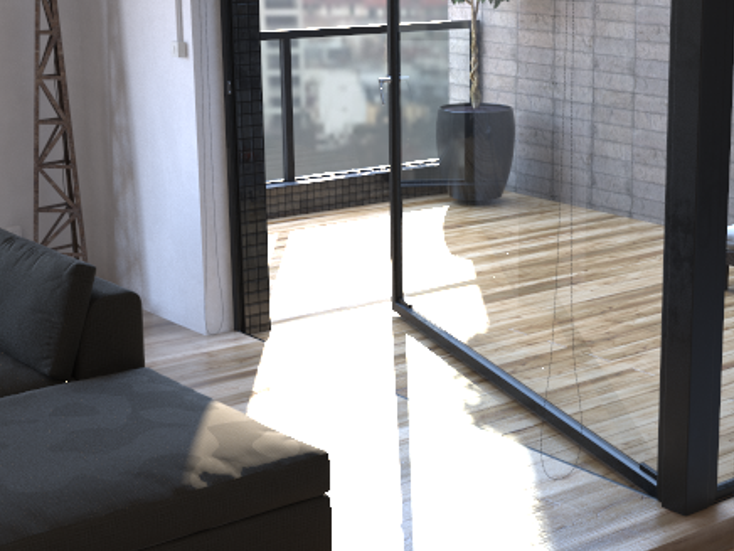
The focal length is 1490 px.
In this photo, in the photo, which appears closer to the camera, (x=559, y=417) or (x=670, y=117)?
(x=670, y=117)

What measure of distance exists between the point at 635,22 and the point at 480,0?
118 cm

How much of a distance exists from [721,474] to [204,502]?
5.30ft

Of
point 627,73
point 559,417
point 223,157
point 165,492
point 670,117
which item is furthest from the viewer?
point 223,157

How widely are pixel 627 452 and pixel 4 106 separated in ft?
11.0

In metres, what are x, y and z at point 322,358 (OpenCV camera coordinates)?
(-0.17, 0.33, 6.07)

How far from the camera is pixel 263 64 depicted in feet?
28.4

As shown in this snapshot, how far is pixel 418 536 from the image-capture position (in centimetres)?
425

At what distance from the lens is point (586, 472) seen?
4.67 m

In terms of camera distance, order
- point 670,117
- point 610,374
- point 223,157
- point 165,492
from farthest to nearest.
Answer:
1. point 223,157
2. point 610,374
3. point 670,117
4. point 165,492

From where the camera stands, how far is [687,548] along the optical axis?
165 inches

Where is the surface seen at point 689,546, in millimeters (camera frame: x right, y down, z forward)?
(920, 777, 4198)

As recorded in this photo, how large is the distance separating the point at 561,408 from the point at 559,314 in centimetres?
33

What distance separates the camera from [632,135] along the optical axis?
445cm

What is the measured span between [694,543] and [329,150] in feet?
17.0

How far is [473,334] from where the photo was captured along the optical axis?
583cm

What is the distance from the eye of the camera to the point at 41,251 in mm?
4802

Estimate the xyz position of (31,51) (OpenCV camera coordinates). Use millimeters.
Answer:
(-1438, -969, 6693)

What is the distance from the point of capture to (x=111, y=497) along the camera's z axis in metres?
3.67

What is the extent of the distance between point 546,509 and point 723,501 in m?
0.54

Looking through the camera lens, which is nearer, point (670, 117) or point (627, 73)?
point (670, 117)

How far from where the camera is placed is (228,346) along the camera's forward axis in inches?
242

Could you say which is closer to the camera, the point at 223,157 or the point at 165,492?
the point at 165,492
